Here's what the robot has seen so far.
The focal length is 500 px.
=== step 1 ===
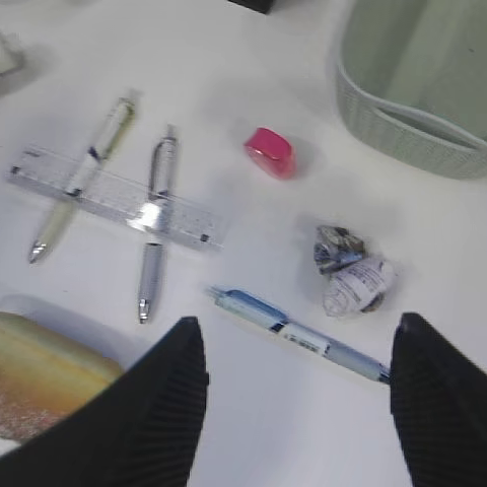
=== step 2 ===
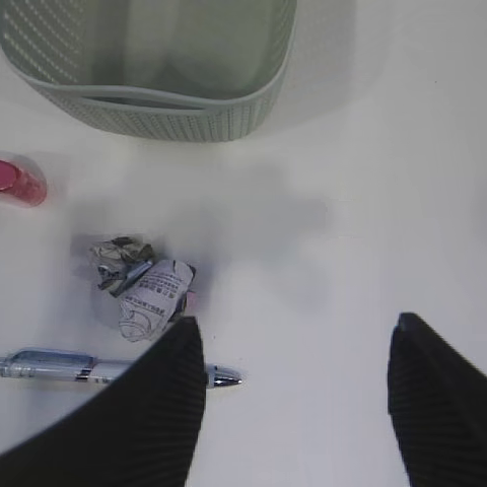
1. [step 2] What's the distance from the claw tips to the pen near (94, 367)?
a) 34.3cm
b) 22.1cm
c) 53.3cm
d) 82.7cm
b
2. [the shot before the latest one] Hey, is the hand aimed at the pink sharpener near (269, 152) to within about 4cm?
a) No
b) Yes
b
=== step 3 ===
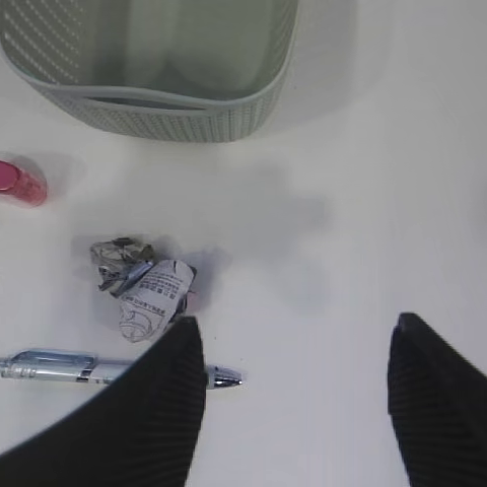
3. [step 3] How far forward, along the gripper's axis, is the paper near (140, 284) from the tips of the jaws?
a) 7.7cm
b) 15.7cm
b
